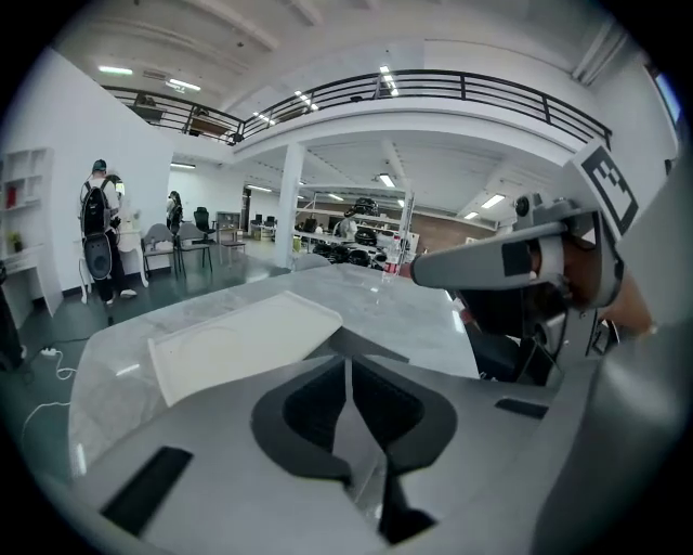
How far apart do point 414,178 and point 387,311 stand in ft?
14.547

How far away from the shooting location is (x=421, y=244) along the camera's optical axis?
16.719 feet

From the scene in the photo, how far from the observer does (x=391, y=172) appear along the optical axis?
11.999 ft

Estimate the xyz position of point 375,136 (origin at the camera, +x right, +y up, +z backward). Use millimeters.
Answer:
(414, 1995, -1887)

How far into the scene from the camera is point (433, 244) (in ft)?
15.991

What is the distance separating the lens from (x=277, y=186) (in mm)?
4595

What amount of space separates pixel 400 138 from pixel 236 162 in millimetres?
3826

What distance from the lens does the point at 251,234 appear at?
16.461 feet

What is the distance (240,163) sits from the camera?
3364 millimetres

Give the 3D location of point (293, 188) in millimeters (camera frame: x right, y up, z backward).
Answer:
(-918, 1560, -2614)

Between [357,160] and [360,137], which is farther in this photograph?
[357,160]

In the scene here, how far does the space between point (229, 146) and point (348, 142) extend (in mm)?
3063

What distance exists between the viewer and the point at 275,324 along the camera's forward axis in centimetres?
23.3

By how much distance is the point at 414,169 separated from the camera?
319.0 cm

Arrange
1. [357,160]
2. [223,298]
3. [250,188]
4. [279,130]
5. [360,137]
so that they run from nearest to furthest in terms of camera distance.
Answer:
[223,298] → [360,137] → [279,130] → [357,160] → [250,188]

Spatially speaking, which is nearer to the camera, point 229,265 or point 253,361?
point 253,361

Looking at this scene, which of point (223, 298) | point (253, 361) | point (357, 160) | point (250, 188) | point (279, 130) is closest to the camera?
point (253, 361)

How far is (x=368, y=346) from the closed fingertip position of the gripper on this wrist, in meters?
0.151

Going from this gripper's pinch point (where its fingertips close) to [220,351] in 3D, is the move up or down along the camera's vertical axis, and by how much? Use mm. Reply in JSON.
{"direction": "down", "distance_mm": 38}

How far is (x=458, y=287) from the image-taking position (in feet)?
0.335

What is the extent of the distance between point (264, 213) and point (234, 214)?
3.335ft

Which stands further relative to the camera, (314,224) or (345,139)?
(314,224)

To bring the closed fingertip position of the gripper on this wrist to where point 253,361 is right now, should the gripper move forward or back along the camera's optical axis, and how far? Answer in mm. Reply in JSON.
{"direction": "forward", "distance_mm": 53}

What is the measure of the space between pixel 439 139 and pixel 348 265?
2141 mm

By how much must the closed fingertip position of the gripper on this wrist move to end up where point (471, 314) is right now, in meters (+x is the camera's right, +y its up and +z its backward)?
(0.106, 0.018, -0.015)

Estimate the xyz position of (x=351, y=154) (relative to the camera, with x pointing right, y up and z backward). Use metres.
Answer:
(0.117, 2.671, -3.097)

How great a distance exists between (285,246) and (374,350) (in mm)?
2980
